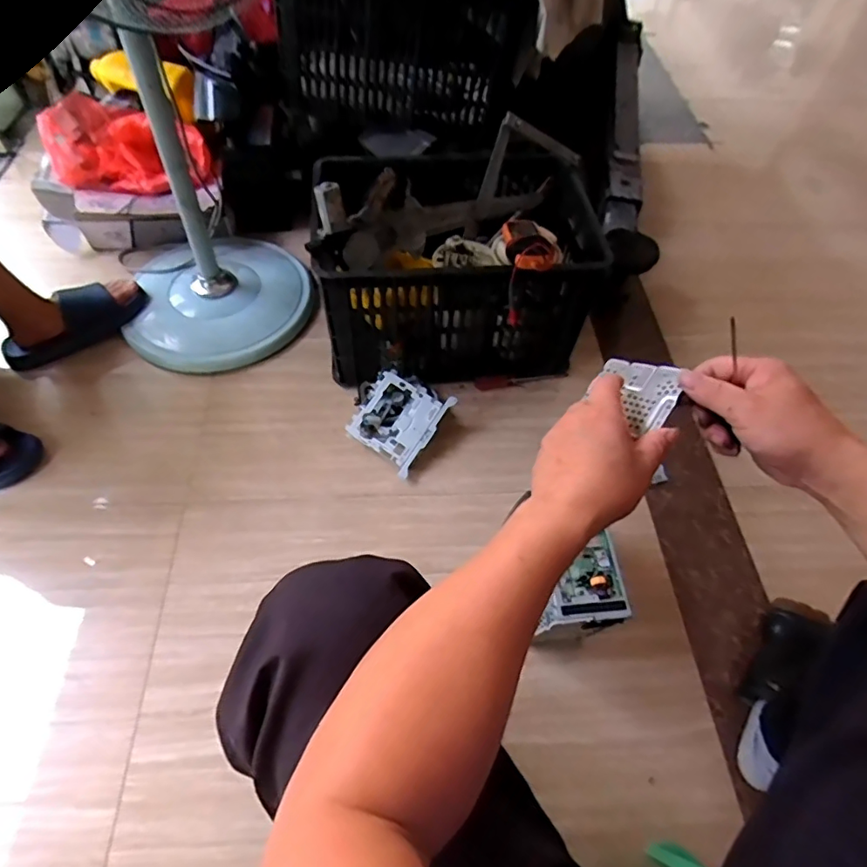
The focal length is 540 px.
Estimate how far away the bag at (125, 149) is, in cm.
115.5
